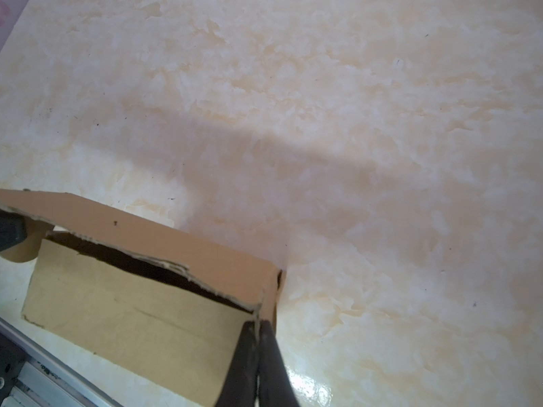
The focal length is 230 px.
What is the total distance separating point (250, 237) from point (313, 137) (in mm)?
142

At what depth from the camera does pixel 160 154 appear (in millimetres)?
310

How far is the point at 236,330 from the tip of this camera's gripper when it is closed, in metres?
0.018

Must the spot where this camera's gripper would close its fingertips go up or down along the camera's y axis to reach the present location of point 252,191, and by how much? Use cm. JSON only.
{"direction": "up", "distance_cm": 6.5}

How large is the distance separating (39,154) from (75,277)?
339mm

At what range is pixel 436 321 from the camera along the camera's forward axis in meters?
0.247

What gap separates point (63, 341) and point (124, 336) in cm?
26.2

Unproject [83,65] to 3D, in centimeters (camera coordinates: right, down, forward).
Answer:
(-30.7, -21.0, 35.1)

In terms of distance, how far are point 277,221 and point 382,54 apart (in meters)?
0.243

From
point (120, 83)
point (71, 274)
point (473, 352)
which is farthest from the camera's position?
point (120, 83)

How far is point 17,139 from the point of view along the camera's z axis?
0.340 metres

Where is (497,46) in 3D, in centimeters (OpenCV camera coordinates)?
(26.6, -17.5, 29.2)

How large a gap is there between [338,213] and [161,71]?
0.321m

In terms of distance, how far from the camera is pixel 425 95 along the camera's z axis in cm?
28.9

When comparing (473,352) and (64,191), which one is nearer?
(473,352)

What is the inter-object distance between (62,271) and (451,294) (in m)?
0.337

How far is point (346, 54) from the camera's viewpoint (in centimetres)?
30.9

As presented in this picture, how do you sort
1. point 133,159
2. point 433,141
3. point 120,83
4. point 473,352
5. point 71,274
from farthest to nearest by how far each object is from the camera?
1. point 120,83
2. point 133,159
3. point 433,141
4. point 473,352
5. point 71,274

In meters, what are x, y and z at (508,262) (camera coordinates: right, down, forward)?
(0.241, 0.056, 0.251)

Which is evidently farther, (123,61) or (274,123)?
(123,61)

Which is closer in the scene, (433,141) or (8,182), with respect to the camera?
(433,141)

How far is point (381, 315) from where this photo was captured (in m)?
0.252

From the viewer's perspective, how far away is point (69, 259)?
0.126 metres

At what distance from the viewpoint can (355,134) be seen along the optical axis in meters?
0.289

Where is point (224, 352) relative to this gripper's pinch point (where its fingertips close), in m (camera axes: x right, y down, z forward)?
(-0.016, 0.018, 0.018)

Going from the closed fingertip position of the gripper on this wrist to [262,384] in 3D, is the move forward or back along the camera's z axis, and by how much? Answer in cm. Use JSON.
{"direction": "back", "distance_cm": 3.0}

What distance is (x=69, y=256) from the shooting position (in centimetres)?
12.6
